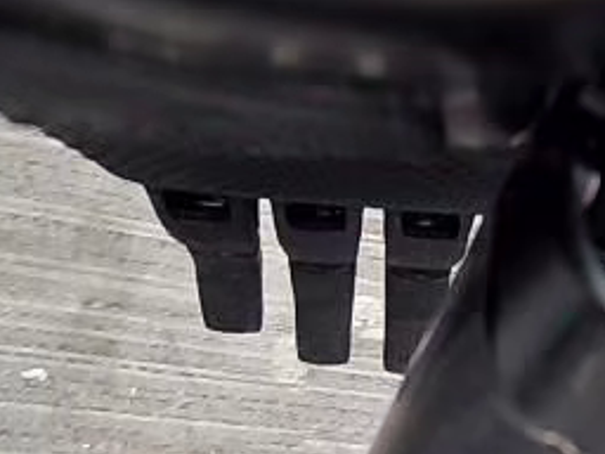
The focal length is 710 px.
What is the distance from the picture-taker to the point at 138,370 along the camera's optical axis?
607 millimetres

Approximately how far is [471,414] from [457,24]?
0.098 feet

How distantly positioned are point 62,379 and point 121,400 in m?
0.046

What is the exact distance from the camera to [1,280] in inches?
24.23

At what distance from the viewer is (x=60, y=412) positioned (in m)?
0.587

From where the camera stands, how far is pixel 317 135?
0.204ft

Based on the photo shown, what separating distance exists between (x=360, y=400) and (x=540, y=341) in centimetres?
59.0

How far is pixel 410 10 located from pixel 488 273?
0.022m

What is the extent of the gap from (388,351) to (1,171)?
544mm

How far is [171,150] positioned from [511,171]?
3.8 centimetres

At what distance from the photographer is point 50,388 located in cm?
59.2

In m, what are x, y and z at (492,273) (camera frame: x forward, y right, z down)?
(0.059, 0.016, 0.004)

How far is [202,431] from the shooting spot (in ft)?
1.962

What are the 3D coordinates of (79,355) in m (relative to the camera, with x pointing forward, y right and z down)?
(0.604, -0.175, 0.105)

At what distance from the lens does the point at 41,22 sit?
54 millimetres

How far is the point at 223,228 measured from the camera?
13.3cm

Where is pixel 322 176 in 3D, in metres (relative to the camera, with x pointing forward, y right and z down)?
(0.093, 0.003, -0.006)

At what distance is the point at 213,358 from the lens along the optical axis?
0.619 meters
